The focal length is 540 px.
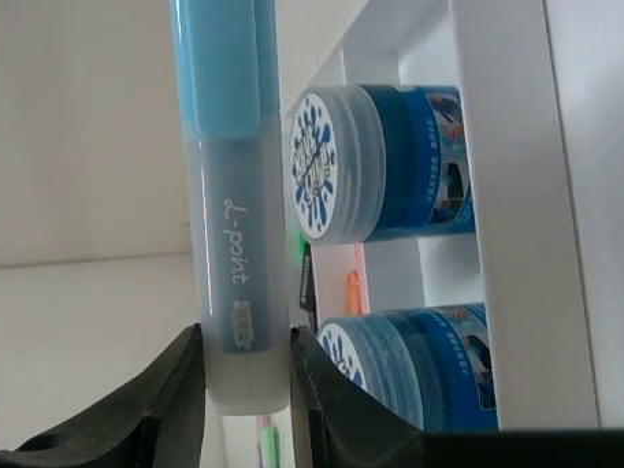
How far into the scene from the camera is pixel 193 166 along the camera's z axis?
0.421 ft

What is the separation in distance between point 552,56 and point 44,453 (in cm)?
19.6

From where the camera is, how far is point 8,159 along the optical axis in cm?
72.7

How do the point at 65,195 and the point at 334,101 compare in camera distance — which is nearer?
the point at 334,101

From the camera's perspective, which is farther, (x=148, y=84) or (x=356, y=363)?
(x=148, y=84)

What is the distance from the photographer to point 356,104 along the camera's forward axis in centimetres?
20.2

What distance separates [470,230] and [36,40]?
0.539 meters

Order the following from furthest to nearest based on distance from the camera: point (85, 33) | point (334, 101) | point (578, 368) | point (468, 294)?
point (85, 33)
point (468, 294)
point (334, 101)
point (578, 368)

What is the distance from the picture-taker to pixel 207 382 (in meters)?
0.136

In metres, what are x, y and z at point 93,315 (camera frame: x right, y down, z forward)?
(-0.419, 0.156, 1.001)

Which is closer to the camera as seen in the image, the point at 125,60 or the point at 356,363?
the point at 356,363

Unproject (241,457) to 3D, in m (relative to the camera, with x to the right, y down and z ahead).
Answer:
(-0.111, 0.353, 0.828)

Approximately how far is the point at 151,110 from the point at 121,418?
2.235 ft

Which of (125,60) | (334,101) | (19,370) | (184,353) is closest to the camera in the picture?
(184,353)

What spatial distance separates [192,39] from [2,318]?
1.017m

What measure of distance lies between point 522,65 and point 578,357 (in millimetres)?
99

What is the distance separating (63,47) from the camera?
1.921 ft

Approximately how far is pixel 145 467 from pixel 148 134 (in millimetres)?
731

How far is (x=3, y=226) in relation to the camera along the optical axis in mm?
871

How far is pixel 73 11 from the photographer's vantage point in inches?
21.66

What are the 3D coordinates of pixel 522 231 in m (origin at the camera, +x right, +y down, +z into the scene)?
(0.068, 0.000, 0.181)

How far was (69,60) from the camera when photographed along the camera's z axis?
1.983ft

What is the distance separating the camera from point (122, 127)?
2.380ft
